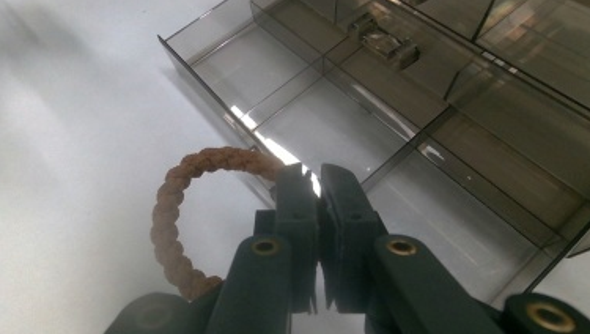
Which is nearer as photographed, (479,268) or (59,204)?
(479,268)

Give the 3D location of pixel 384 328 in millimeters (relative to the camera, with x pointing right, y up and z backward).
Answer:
(17, -31, -66)

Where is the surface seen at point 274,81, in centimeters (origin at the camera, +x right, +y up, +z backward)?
(-1.3, 5.5, -21.8)

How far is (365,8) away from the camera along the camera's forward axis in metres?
0.158

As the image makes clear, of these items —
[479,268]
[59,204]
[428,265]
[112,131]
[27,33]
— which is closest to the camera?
[428,265]

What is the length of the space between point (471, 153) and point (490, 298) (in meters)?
0.065

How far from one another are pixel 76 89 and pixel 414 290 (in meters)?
0.257

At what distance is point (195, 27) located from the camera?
24.8 centimetres

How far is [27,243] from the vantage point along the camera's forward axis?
0.593ft

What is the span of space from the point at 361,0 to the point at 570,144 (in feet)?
0.330

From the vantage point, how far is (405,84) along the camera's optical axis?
177 millimetres

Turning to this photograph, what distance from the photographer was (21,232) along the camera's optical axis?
0.605 ft

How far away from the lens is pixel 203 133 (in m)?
0.204

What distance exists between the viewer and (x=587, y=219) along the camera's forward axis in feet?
0.448

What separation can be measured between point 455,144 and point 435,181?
0.071 feet

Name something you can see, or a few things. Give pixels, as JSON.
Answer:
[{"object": "braided brown ring", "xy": [173, 215]}]

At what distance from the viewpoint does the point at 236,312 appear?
0.052m
